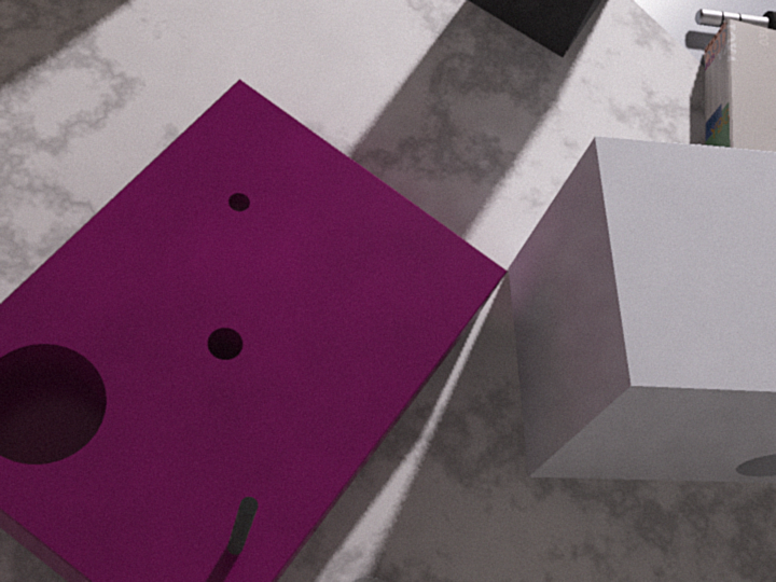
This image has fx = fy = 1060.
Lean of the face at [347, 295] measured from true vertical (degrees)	90 degrees
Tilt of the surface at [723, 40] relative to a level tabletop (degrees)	88 degrees
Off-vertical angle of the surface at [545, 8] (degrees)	0 degrees
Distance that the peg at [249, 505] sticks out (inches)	1.6 inches
